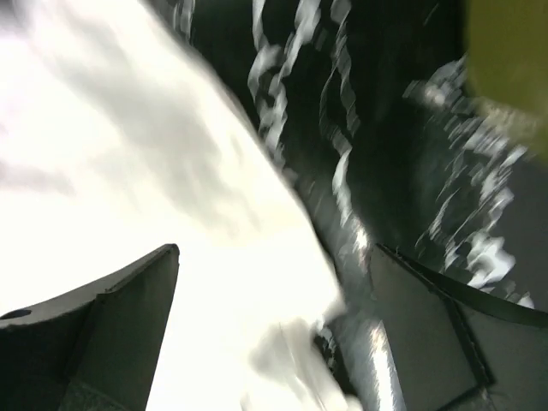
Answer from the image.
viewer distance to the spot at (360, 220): 228 mm
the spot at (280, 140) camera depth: 215 mm
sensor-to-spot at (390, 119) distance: 199 mm
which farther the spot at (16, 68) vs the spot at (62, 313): the spot at (16, 68)
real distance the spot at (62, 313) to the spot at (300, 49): 176 mm
